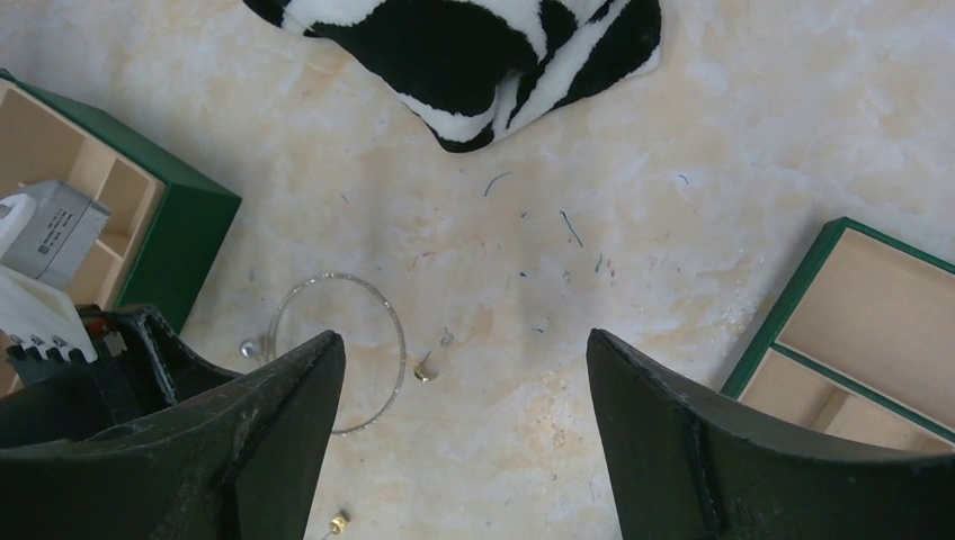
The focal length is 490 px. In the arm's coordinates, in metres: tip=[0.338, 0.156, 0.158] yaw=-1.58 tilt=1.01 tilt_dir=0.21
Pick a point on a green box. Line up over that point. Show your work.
Green box: pixel (194, 207)
Where the gripper would land: (545, 333)
Gap right in the image: about -0.226 m
Gap up in the image: about 0.080 m
Image right, in the arm's axes = (cos(yaw), sin(yaw)) = (cos(-1.58), sin(-1.58)) = (-0.009, -1.000)
Image up, in the arm's axes = (-sin(yaw), cos(yaw)) = (1.000, -0.009)
Move = gap right * image right + gap up * image up = -0.226 * (-0.009, -1.000) + 0.080 * (1.000, -0.009) = (0.082, 0.225) m
Target = tip + move = (0.338, 0.156) + (0.082, 0.225) = (0.420, 0.381) m
Distance to move = sqrt(0.082^2 + 0.225^2) = 0.239 m
Lined up already (within 0.02 m)? 0.239 >= 0.02, so no
